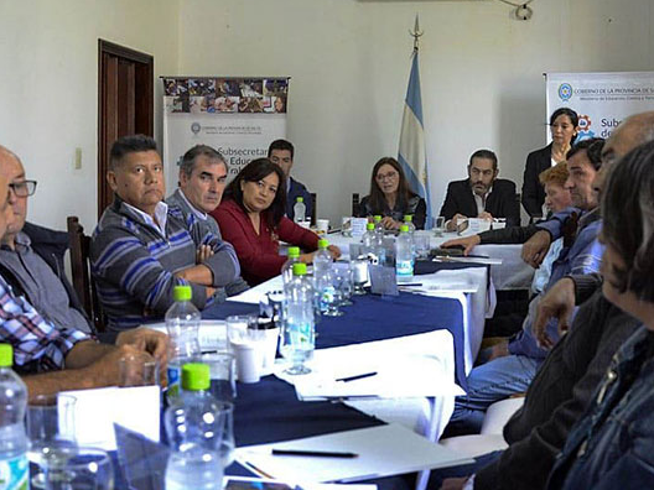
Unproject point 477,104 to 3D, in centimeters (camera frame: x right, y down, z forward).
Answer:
(139, -129, 819)

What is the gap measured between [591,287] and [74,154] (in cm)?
507

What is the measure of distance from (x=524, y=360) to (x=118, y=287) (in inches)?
56.6

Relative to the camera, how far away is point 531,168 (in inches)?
284

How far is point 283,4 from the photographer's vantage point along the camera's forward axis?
8409 millimetres

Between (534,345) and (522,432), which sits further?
(534,345)

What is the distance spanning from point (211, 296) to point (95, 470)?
2.44 meters

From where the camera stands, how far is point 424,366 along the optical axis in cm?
207

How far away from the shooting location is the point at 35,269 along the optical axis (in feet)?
9.03

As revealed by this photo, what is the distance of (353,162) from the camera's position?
847 centimetres

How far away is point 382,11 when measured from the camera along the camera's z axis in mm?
8265

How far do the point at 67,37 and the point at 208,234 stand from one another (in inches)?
127

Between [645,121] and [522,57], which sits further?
[522,57]

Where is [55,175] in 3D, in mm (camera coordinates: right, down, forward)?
(-1910, -492, 6334)

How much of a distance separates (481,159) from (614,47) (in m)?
2.00

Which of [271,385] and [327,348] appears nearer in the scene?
[271,385]

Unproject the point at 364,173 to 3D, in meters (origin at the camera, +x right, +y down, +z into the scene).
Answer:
(0.36, -0.68, 8.46)

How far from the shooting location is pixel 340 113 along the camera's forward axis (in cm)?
842

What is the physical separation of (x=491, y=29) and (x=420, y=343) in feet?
20.8

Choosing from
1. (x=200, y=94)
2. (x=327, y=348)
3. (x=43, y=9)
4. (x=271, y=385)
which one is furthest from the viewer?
(x=200, y=94)

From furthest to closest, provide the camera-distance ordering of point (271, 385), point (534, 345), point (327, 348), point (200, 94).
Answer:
point (200, 94), point (534, 345), point (327, 348), point (271, 385)

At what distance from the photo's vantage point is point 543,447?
164cm

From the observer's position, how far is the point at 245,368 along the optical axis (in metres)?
1.87
